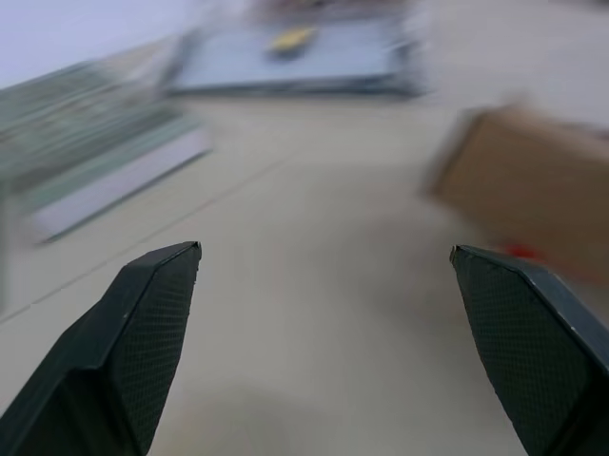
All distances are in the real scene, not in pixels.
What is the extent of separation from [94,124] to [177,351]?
342 mm

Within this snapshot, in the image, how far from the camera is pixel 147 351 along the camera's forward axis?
67 millimetres

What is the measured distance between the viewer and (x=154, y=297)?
0.070 meters

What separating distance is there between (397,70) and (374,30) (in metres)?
0.100

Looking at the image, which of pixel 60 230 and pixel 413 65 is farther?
pixel 413 65

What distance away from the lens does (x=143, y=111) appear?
362mm

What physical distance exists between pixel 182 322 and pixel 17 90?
0.480m

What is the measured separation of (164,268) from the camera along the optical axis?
76 mm

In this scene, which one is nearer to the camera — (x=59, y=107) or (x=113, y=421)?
(x=113, y=421)

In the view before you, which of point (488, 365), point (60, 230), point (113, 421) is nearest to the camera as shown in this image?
point (113, 421)

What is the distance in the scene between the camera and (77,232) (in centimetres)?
29.7

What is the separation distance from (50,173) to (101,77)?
182mm

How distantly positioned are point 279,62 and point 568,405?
1.511ft

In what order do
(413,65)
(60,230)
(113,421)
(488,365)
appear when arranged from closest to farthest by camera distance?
(113,421)
(488,365)
(60,230)
(413,65)

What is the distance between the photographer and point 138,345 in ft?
0.209

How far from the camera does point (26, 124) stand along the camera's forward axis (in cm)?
36.3

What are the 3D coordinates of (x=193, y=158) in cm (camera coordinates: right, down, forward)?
(-10.4, -6.8, 35.6)

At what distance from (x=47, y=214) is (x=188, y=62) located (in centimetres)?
28.0

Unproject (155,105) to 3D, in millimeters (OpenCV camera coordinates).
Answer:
(-145, -122, 367)

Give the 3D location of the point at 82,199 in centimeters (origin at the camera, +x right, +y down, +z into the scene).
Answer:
(-18.1, -2.5, 30.6)

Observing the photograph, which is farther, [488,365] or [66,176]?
[66,176]

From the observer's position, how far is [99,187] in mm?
311

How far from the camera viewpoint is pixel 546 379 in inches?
2.54
